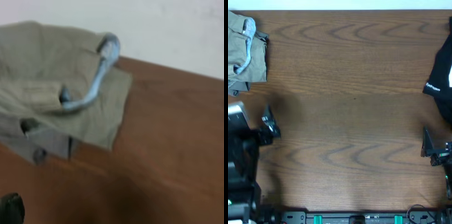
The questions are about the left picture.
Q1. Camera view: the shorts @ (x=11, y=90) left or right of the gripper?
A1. left

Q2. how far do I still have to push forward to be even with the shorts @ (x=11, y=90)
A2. 21.4 cm

